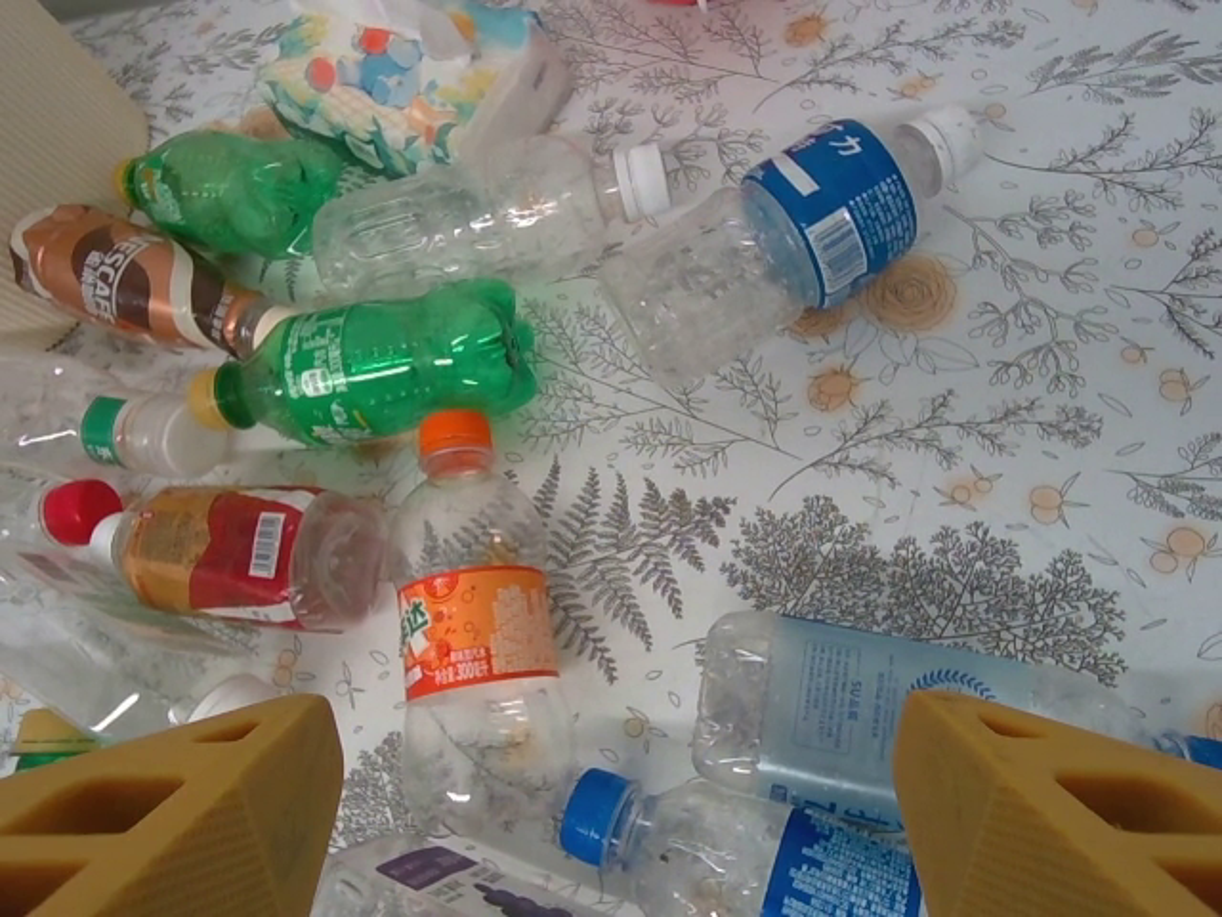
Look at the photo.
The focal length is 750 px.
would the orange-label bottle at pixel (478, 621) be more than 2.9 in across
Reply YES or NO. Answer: NO
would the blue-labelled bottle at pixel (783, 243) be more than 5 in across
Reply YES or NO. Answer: NO
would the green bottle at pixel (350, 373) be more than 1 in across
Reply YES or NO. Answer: YES
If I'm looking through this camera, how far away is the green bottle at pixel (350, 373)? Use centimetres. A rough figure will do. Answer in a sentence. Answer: The distance from the camera to the green bottle at pixel (350, 373) is 31 cm.
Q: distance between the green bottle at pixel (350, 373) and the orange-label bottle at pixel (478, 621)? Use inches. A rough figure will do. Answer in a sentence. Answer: Going straight from the green bottle at pixel (350, 373) to the orange-label bottle at pixel (478, 621) covers 5 in.
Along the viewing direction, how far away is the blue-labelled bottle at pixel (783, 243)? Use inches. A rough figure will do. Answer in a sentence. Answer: Along the camera's viewing axis, the blue-labelled bottle at pixel (783, 243) is 11 in out.
